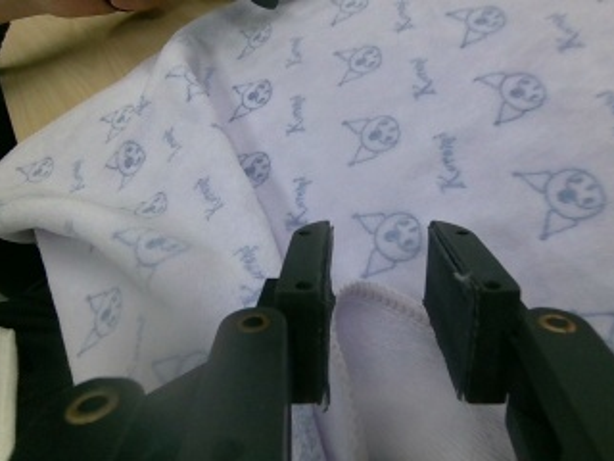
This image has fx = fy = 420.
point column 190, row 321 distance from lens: 0.162 metres
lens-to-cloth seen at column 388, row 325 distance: 0.123 metres
